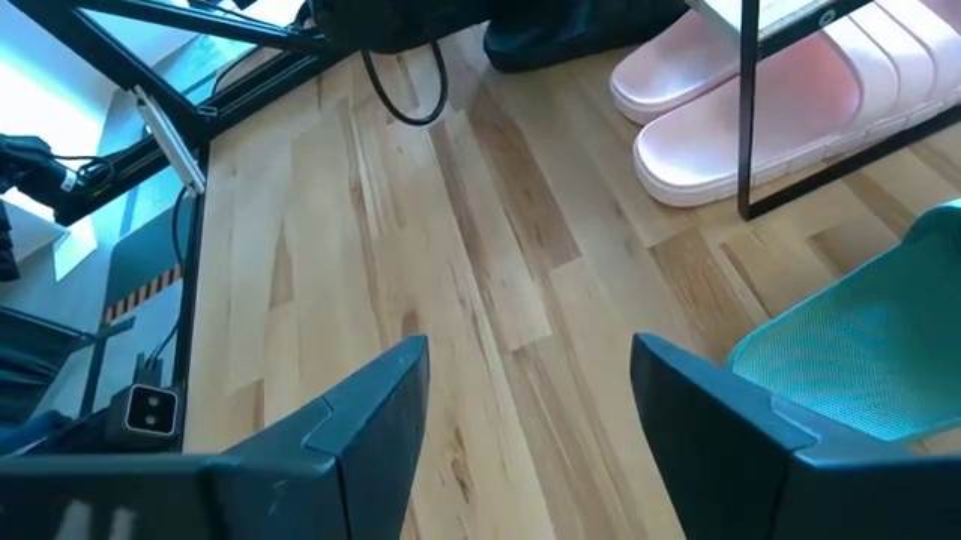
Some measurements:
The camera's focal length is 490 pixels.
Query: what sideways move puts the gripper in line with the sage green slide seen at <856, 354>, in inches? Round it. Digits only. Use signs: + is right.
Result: +7
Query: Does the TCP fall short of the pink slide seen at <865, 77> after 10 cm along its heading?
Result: yes
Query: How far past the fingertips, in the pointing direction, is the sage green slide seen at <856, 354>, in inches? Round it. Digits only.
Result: 5
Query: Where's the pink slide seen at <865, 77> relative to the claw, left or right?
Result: right
